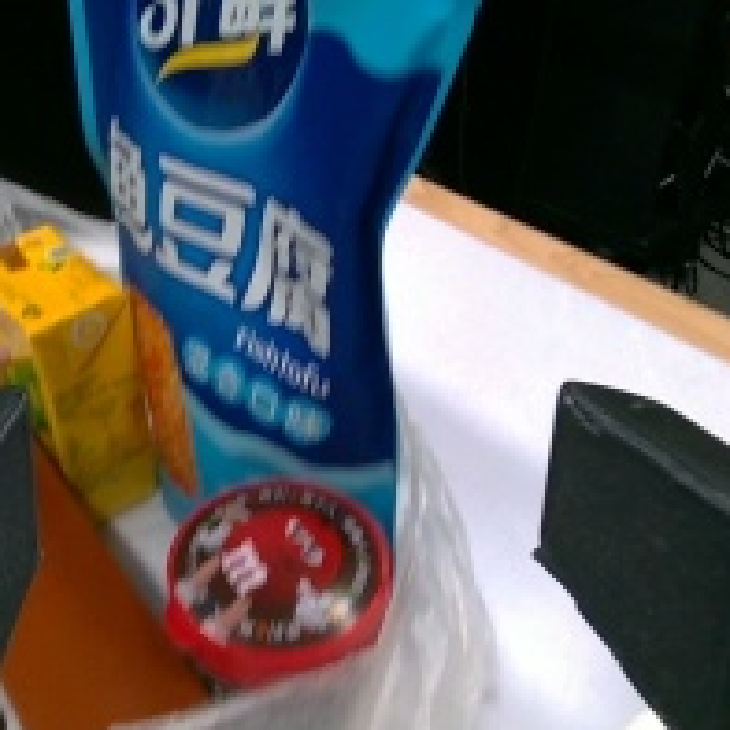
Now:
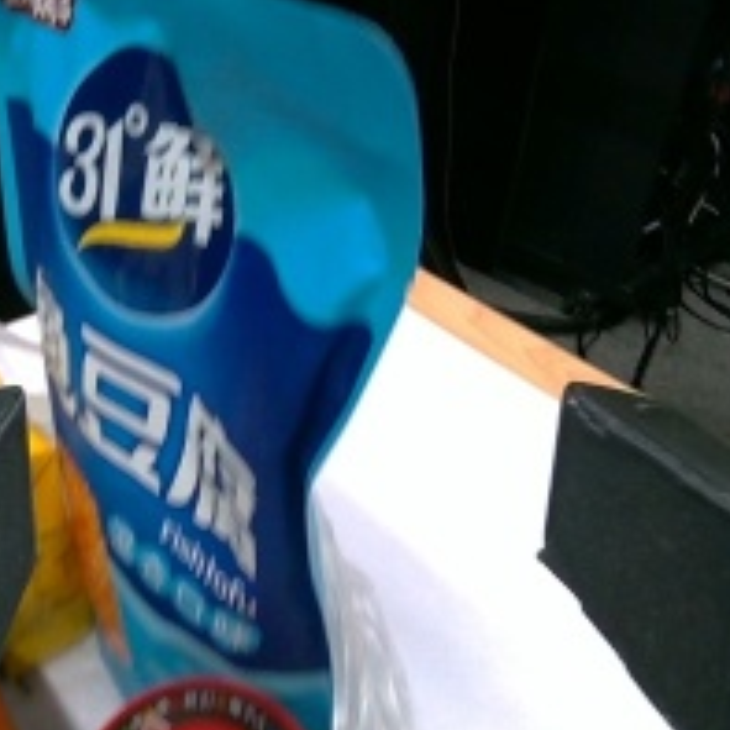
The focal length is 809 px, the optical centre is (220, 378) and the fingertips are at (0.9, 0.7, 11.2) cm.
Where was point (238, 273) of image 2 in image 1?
[312, 68]
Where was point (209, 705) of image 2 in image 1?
[283, 498]
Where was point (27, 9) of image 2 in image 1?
out of view
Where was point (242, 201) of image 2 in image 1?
out of view
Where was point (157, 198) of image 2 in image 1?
[234, 16]
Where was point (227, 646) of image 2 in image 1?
[299, 438]
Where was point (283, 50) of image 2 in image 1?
out of view
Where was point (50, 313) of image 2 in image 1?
[125, 158]
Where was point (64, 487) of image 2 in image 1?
[136, 331]
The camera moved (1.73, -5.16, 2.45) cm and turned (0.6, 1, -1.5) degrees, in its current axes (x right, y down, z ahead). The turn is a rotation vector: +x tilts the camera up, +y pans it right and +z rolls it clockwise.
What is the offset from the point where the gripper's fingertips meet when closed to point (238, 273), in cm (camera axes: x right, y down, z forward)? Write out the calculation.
Match in image 1: (312, 68)
Lens distortion: small
With the camera's turn undone = (312, 68) rotated by (-0.6, -1, 1.5) degrees = (305, 81)
Disparity in y = 81 - 273 = -192 px
Pixels from centre = 81 - 378 = -297 px
Depth = (focal length * move down - pixels from centre * move ahead) / disparity = (809 * (-5.16) - (-297) * 2.45) / (-192) = (-4174.44 - (-727.65)) / (-192) = -3446.79 / (-192) = 18.0 cm
Right of the camera = (x - centre x) * depth / focal length = (238 - 220) * 18.0 / 809 = 0.4 cm
Down from the camera = (y - centre y) * depth / focal length = (273 - 378) * 18.0 / 809 = -2.3 cm
Offset = (right, down, depth) - fingertips = (0.4, -2.3, 18.0) - (0.9, 0.7, 11.2) = (-0.5, -3.0, 6.8) cm
Between the fingers? no
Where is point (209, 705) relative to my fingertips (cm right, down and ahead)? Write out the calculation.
Match in image 1: (283, 498)
Lens distortion: small
With the camera's turn undone = (283, 498) rotated by (-0.6, -1, 1.5) degrees = (266, 508)
Disparity in y = 508 - 705 = -197 px
Pixels from centre = 508 - 378 = 130 px
Depth = (focal length * move down - pixels from centre * move ahead) / disparity = (809 * (-5.16) - 130 * 2.45) / (-197) = (-4174.44 - 318.5) / (-197) = -4492.94 / (-197) = 22.8 cm
Right of the camera = (x - centre x) * depth / focal length = (209 - 220) * 22.8 / 809 = -0.3 cm
Down from the camera = (y - centre y) * depth / focal length = (705 - 378) * 22.8 / 809 = 9.2 cm
Offset = (right, down, depth) - fingertips = (-0.3, 9.2, 22.8) - (0.9, 0.7, 11.2) = (-1.2, 8.5, 11.6) cm
Between the fingers? no
